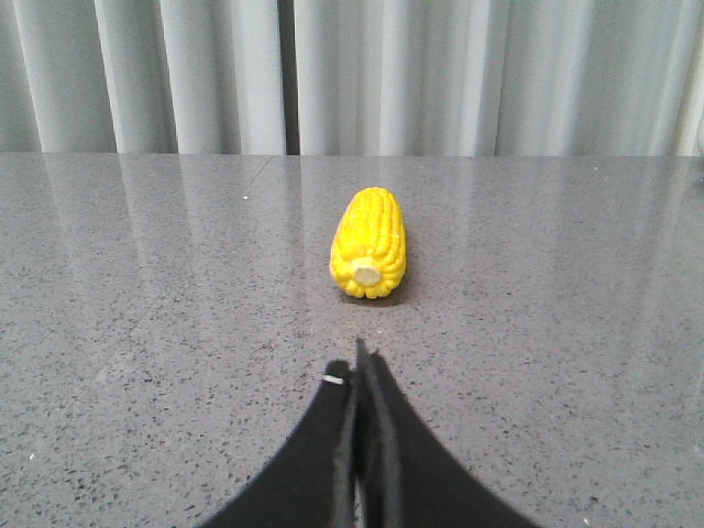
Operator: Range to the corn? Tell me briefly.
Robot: The depth of the corn is 34.7 centimetres.
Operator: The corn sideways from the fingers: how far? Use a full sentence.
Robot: The lateral shift required before the jaws line up with the corn is 1.0 centimetres right.
